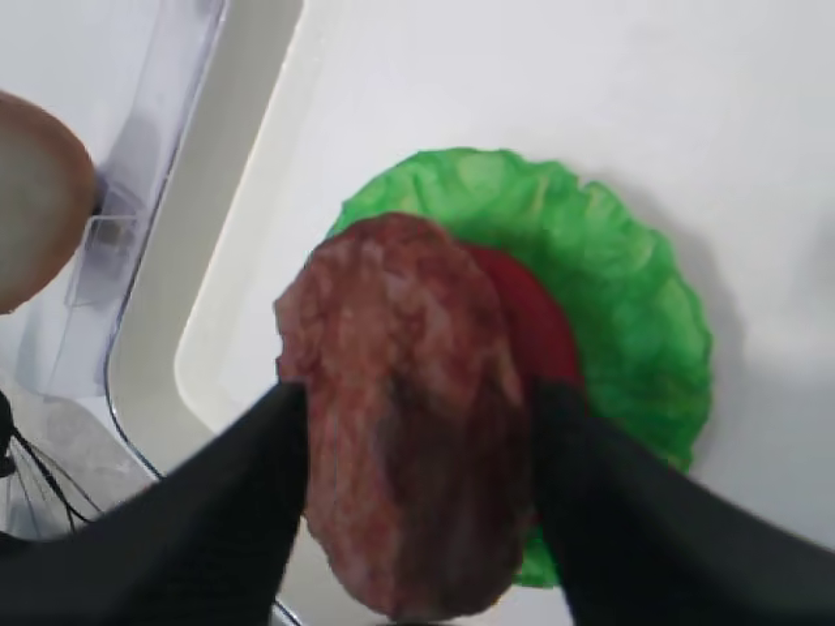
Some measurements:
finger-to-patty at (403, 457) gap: 1.3 centimeters
